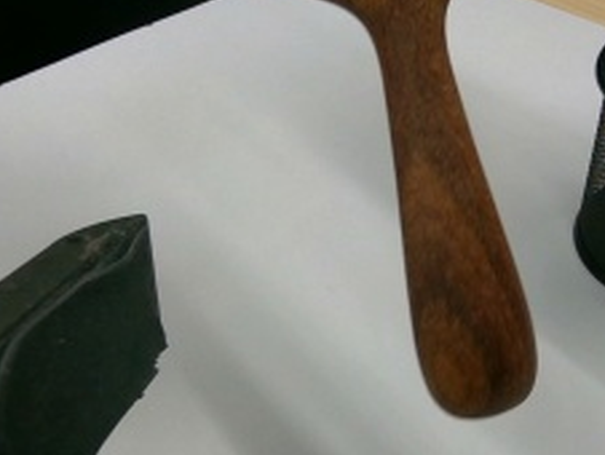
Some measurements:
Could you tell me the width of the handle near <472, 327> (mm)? 22 millimeters
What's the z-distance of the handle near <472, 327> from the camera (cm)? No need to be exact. 14 centimeters
